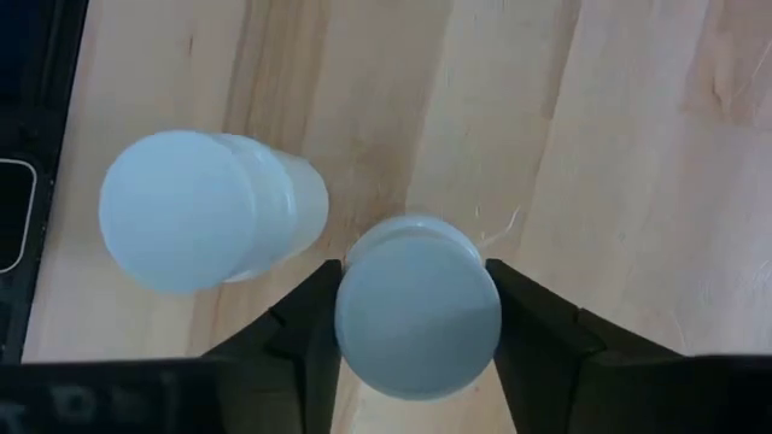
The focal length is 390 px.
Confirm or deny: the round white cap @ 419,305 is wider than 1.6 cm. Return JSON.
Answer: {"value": true}
